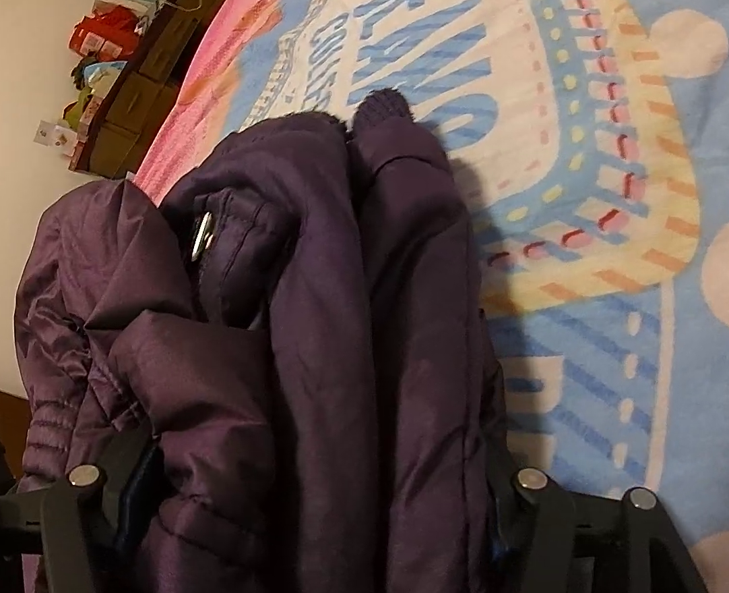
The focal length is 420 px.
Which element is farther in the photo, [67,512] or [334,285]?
[334,285]

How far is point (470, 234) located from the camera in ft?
0.396

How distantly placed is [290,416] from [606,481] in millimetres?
83

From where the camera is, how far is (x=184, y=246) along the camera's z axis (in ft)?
0.439

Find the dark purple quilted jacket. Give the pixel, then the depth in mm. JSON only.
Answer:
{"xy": [302, 361], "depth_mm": 99}

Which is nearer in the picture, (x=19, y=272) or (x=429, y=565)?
(x=429, y=565)

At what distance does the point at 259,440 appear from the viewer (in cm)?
8.6

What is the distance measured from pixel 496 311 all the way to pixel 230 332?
80 millimetres

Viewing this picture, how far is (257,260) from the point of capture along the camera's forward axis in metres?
0.116

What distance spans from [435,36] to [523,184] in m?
0.113

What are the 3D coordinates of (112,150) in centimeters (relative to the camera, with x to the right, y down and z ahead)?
(-106.5, -63.6, 147.4)

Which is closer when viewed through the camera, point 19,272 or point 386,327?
point 386,327

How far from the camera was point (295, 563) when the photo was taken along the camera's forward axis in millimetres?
77

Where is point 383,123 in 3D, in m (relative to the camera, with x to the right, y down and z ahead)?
(0.008, -0.062, 0.142)

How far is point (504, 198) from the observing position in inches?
5.37

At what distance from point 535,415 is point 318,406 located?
61 mm

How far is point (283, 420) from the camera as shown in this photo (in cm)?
9.4

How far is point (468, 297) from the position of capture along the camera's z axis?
10.8 centimetres
